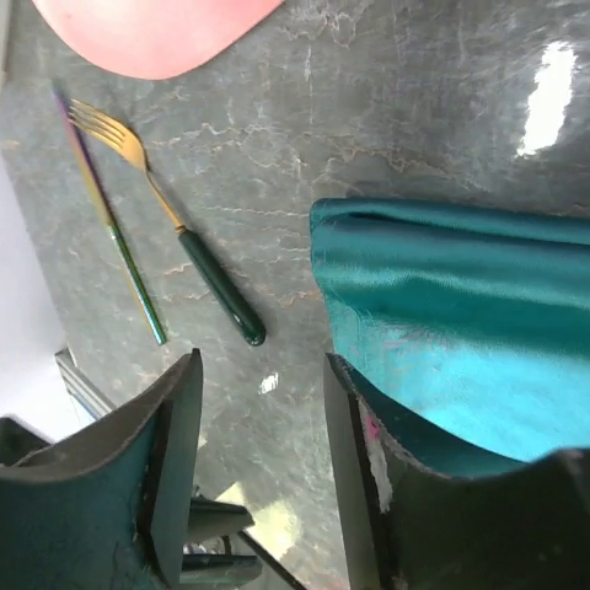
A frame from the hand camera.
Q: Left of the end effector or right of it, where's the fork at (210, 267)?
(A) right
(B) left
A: B
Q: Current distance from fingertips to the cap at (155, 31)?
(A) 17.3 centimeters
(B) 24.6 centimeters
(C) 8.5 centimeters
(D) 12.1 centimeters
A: A
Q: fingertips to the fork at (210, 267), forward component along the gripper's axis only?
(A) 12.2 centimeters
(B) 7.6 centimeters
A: A
